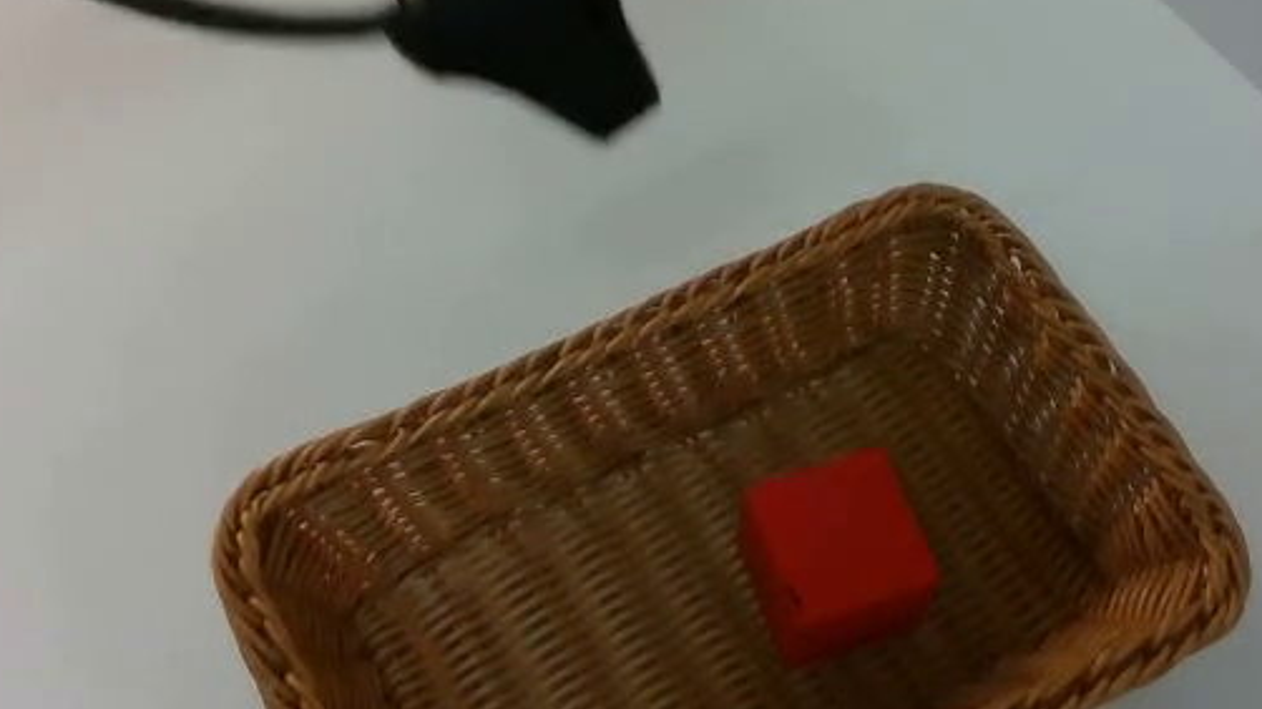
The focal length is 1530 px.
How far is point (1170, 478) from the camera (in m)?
0.50
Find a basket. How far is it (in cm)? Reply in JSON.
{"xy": [491, 604], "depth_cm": 51.7}
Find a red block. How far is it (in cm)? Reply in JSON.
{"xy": [835, 549], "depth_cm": 47.8}
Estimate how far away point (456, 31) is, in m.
0.34
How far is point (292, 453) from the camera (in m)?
0.48
